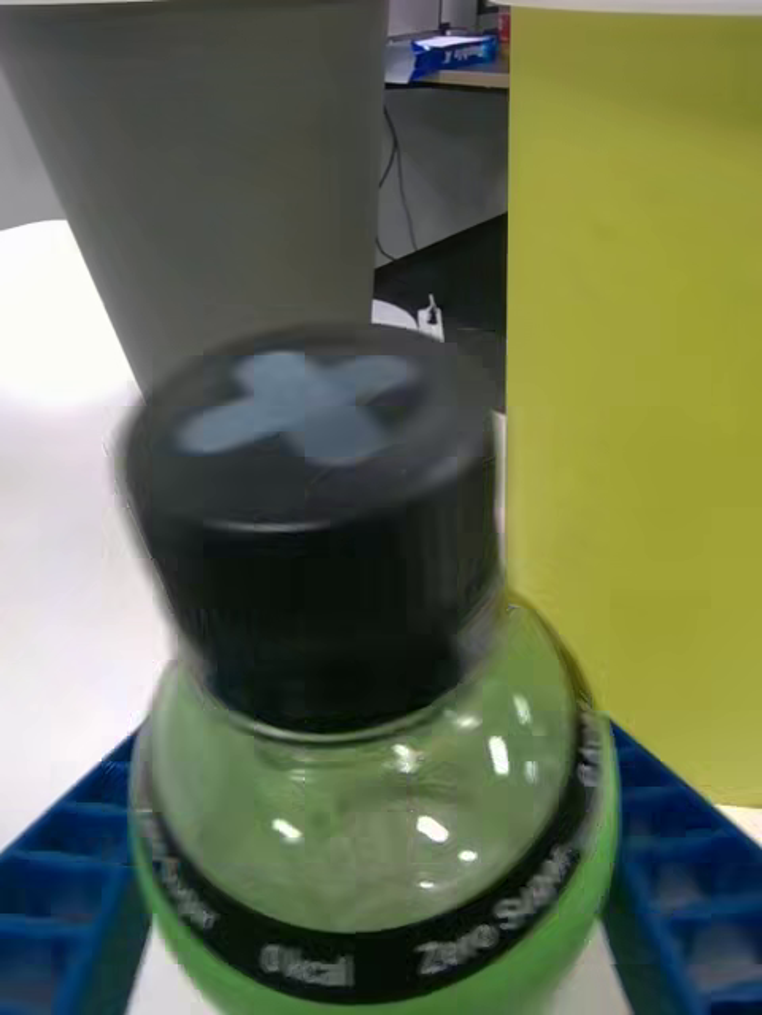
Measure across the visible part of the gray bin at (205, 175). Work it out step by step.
Physical size ≈ 16.4 cm
Edges: (59, 195), (377, 195)
Size in pixels = 377 - 59 = 318 px
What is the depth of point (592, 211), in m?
0.125
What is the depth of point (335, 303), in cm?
35.8
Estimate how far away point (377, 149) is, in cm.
33.2
